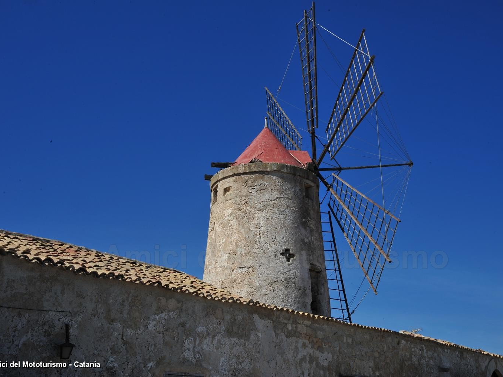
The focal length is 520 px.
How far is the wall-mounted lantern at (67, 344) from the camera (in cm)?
546.5
